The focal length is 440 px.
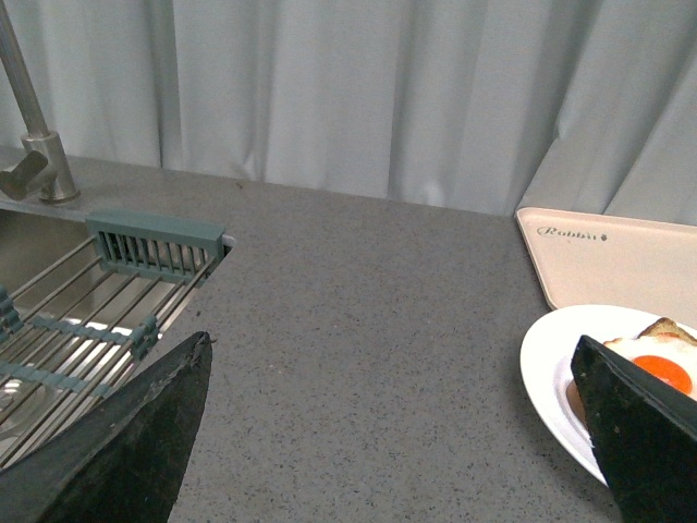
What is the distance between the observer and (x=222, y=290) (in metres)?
0.490

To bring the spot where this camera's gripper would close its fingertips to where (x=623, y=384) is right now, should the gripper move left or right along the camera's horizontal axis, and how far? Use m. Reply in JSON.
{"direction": "right", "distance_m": 0.041}

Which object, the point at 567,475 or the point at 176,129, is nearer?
the point at 567,475

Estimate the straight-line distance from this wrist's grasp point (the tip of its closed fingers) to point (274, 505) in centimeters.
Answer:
24.3

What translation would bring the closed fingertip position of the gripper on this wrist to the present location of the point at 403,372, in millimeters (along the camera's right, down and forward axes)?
(40, 77, 296)

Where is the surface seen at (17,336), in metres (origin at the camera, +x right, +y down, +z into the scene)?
(-0.385, 0.080, 0.501)

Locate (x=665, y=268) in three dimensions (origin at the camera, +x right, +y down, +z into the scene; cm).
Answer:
(42.8, 0.1, 58.0)

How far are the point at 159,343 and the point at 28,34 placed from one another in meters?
0.588

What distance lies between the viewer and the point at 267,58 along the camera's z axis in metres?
0.622

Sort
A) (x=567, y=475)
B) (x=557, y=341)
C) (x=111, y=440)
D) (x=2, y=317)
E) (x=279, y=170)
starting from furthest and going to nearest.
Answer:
(x=279, y=170), (x=2, y=317), (x=557, y=341), (x=567, y=475), (x=111, y=440)

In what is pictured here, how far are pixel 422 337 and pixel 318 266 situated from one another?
0.166 m

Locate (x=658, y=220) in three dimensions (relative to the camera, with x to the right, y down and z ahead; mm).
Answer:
(474, -72, 658)

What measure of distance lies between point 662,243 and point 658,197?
6.8 cm

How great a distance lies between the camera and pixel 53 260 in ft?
2.013

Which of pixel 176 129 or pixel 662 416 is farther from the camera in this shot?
pixel 176 129

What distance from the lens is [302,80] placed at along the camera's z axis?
2.050 feet

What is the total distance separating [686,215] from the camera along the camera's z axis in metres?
0.646

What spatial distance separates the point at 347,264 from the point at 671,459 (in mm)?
477

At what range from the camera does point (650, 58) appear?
53.7cm

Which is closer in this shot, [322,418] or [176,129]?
[322,418]

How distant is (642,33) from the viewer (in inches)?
20.53

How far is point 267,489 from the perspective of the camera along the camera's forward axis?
0.299m

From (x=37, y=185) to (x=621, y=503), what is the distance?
0.741 metres

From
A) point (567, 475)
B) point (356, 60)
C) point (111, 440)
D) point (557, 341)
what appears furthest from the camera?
point (356, 60)

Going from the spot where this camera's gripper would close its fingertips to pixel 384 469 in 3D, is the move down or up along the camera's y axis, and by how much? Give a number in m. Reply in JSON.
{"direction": "down", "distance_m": 0.129}

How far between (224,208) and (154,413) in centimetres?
61.8

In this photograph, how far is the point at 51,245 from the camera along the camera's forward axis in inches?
24.78
